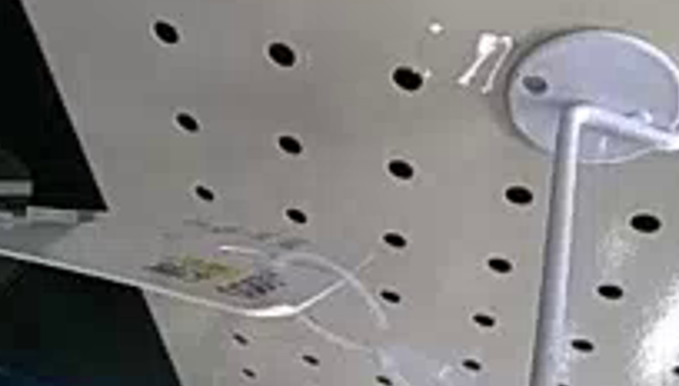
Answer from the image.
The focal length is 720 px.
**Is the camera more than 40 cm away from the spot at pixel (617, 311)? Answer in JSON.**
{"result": false}

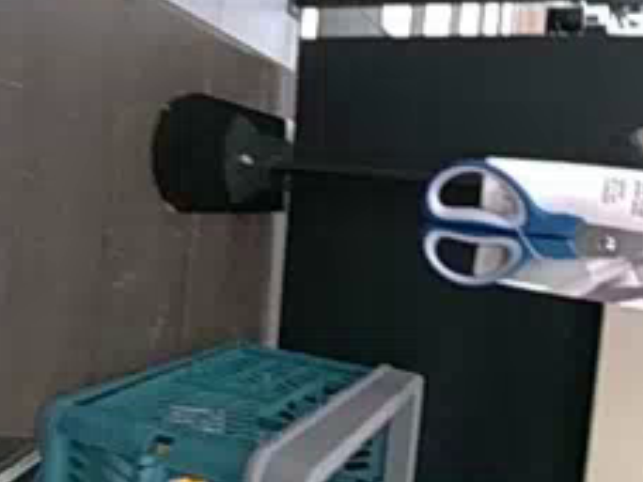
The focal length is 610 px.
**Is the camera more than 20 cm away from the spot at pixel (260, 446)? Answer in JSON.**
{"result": true}

